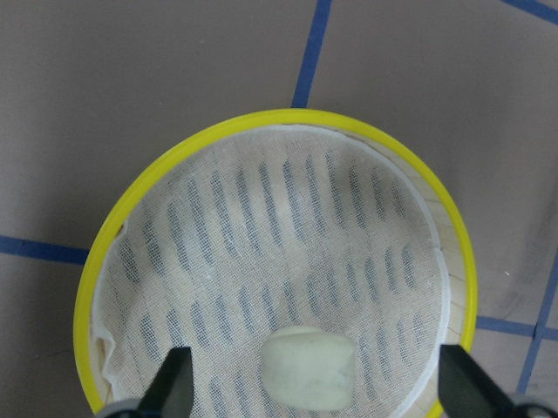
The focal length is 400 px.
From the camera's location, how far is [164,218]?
231 millimetres

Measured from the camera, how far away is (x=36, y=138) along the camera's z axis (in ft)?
0.751

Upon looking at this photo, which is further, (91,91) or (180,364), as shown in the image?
(91,91)

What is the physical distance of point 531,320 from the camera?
326 mm

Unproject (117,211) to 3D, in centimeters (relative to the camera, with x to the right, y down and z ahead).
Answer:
(-8.2, 0.1, 20.1)

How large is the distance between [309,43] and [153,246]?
0.522ft

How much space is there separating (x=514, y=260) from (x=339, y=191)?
6.53 inches

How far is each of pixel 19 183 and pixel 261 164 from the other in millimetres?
139

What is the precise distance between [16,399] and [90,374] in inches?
3.41

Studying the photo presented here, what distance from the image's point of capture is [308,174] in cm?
24.8

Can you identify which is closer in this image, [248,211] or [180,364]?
[180,364]

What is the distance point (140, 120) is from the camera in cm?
24.0

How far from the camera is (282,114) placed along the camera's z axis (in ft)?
0.706

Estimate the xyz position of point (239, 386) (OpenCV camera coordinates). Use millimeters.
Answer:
(-27, 113, 255)

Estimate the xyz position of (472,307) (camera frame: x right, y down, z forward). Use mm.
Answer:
(115, 60, 244)

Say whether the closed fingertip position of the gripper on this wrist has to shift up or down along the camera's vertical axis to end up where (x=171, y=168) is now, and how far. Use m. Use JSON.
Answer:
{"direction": "up", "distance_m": 0.079}

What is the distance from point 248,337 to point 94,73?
0.596ft

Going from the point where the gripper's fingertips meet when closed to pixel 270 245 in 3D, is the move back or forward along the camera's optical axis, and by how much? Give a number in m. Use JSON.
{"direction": "forward", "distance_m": 0.088}

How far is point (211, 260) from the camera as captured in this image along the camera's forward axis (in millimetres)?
241

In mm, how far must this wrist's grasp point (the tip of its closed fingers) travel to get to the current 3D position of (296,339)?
91

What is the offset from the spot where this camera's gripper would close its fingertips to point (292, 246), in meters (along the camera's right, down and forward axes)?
(-0.006, -0.034, 0.092)

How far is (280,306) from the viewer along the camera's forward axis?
255mm

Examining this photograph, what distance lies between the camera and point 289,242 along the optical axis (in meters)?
0.251

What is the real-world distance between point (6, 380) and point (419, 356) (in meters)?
0.260

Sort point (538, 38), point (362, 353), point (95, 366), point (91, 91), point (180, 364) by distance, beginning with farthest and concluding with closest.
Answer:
point (538, 38), point (362, 353), point (91, 91), point (95, 366), point (180, 364)

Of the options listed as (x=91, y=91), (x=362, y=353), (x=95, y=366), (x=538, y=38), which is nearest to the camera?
(x=95, y=366)

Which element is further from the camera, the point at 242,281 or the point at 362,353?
the point at 362,353
